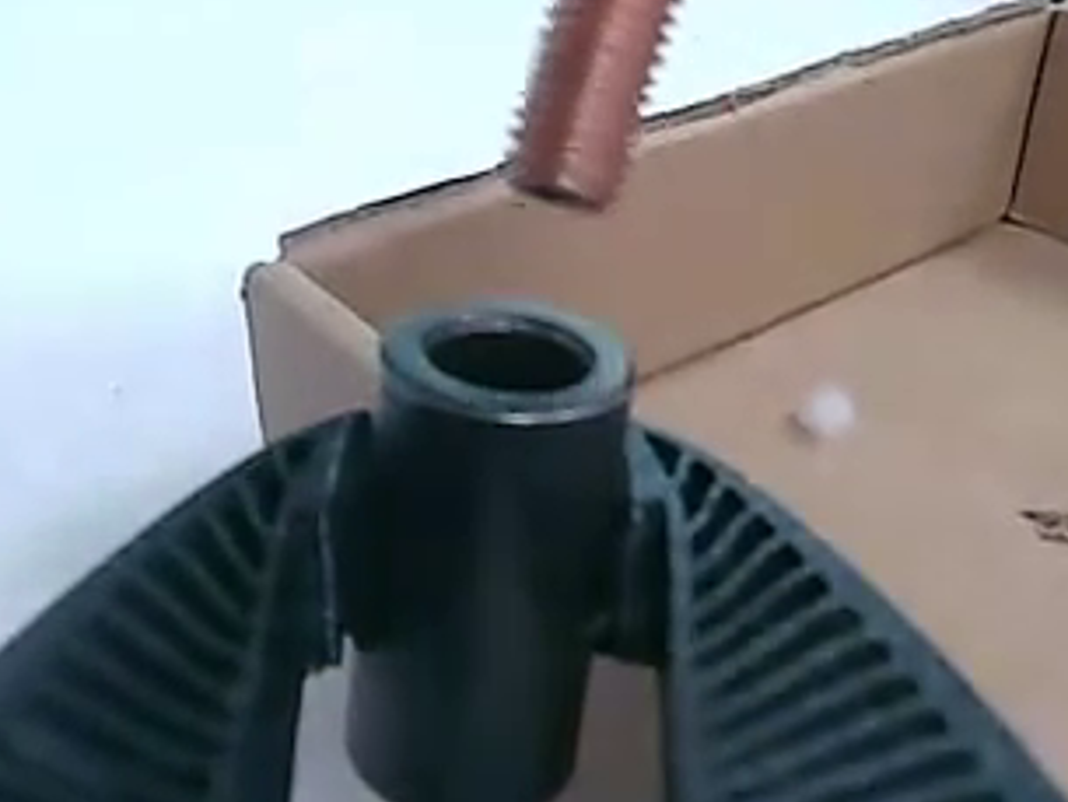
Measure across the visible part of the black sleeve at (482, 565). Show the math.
Actual size ≈ 2.1 cm
Edge pixels: (337, 556), (620, 574)
Size in pixels = √((620 - 337)² + (574 - 556)²) = 284 px
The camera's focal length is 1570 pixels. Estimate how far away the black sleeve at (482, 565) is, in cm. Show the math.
Depth = focal length × actual size / size in pixels = 1570 × 2.1 / 284 = 11.6 cm
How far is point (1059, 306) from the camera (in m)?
0.239
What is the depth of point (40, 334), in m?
0.248
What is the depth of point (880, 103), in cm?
22.7
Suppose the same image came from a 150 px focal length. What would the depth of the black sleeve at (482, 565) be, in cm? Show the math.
Depth = focal length × actual size / size in pixels = 150 × 2.1 / 284 = 1.1 cm
